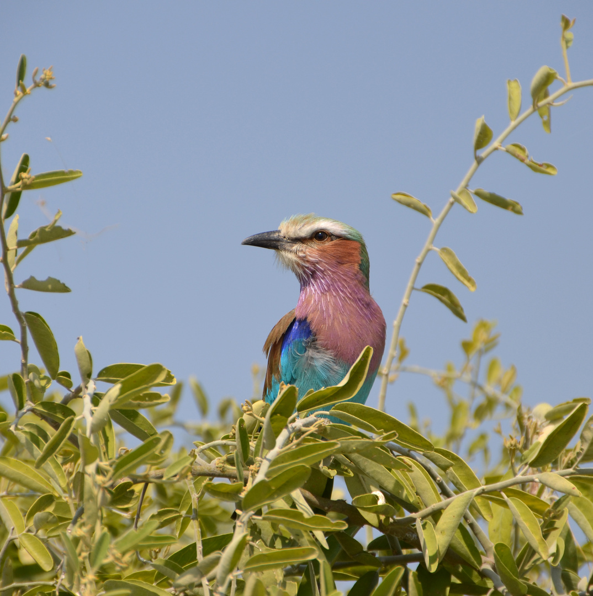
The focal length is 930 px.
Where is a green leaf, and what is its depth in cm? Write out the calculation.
Location: (385, 425)
Opposite edges: (339, 404), (433, 448)
Size in the image = √((433 - 339)² + (448 - 404)²) = 104 px
Real size ≈ 7.7 cm
Distance = focal length · real size / size in the image = 930 · 7.7 / 104 = 68.9 cm
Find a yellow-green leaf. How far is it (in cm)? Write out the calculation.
Location: (280, 558)
Opposite edges: (244, 565), (317, 551)
Size in the image = √((317 - 244)² + (565 - 551)²) = 74 px
Real size ≈ 4.9 cm
Distance = focal length · real size / size in the image = 930 · 4.9 / 74 = 61.6 cm
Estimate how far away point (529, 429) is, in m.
0.813
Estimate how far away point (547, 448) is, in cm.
70.9
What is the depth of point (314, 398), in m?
0.688
